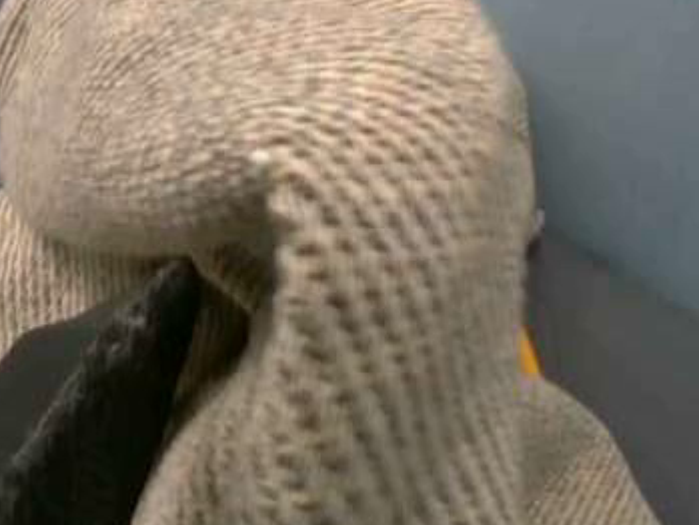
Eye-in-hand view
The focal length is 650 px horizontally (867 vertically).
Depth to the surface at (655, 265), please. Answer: 47.0 centimeters from the camera.
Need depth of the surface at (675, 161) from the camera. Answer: I'd say 43.2 centimeters.
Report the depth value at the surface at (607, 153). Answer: About 45.4 centimeters from the camera.
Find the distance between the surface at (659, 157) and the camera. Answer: Its depth is about 43.7 centimeters.
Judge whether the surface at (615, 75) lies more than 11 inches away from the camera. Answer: Yep
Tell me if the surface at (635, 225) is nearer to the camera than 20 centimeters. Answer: Nope
